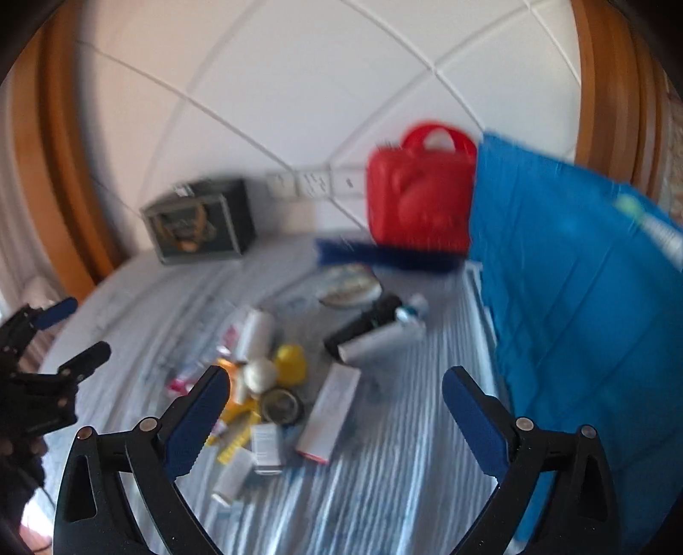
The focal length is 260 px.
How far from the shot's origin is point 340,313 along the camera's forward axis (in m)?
0.451

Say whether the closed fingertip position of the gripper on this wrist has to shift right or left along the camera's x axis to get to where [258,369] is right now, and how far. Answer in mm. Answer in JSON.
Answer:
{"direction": "left", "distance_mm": 98}

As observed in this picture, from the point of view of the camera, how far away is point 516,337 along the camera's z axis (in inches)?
9.01

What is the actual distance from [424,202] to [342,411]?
38.8cm

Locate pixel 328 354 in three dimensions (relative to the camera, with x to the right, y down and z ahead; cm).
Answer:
(-1.2, 9.5, 38.8)

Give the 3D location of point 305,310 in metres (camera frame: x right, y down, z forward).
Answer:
(-0.055, 0.034, 0.460)

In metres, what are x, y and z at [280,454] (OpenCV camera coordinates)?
(-0.063, 0.185, 0.253)

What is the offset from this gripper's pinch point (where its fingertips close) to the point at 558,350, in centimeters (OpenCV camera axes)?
(16.9, 0.9, 1.6)

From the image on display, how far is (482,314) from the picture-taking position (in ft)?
1.356

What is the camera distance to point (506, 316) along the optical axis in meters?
0.265

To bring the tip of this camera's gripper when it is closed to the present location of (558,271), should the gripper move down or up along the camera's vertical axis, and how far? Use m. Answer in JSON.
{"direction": "up", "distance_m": 0.053}

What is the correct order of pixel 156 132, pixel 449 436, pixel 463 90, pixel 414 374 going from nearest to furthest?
pixel 449 436 → pixel 414 374 → pixel 463 90 → pixel 156 132

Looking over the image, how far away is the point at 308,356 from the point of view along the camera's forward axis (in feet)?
1.268

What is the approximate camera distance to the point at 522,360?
0.207 metres

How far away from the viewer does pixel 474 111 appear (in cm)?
44.5

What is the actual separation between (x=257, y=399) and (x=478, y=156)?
1.670 ft

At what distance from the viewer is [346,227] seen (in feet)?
2.195

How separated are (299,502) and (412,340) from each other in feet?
0.929

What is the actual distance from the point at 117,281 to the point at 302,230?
587 mm

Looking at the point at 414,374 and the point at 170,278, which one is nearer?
the point at 414,374

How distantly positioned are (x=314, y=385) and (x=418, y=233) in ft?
1.156

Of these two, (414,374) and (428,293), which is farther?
(428,293)

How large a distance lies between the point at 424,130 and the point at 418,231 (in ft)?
0.704

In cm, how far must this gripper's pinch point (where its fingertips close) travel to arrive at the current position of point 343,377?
21.9

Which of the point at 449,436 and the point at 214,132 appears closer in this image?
the point at 449,436

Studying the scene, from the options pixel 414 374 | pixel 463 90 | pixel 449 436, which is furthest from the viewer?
pixel 463 90

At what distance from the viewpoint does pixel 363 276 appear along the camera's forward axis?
43.3 centimetres
